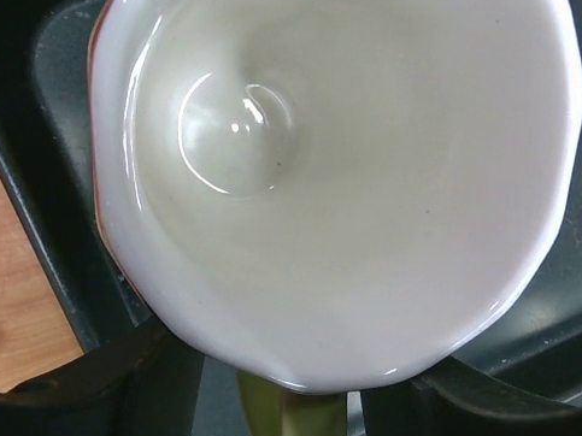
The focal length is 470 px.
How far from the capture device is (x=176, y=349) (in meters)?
0.10

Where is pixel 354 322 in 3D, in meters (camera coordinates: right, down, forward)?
(0.013, 0.022, 0.097)

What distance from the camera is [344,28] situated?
0.11 metres

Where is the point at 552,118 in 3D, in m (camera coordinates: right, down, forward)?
(0.050, -0.019, 0.091)

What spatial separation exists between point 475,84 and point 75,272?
0.13 metres

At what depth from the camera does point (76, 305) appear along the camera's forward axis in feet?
0.49

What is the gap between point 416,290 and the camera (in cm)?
9.8

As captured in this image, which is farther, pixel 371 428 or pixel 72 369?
pixel 371 428

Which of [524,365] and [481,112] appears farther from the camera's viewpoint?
[524,365]

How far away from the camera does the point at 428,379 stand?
8.1 cm

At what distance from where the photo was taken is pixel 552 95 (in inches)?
3.58

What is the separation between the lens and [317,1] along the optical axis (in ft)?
0.36

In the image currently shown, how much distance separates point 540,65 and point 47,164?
142mm

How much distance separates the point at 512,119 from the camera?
0.10m

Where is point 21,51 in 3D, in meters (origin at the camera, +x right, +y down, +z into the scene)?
(-0.085, -0.052, 0.148)

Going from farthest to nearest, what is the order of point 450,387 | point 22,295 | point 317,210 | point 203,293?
point 22,295, point 317,210, point 203,293, point 450,387

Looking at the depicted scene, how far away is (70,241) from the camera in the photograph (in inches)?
6.11

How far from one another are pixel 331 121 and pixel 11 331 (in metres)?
0.14

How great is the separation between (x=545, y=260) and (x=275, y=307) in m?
0.19

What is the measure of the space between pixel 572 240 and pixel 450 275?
0.592 ft

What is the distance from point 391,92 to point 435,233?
36 millimetres

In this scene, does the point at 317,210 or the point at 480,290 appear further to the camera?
the point at 317,210

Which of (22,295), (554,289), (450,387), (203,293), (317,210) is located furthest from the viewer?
(554,289)
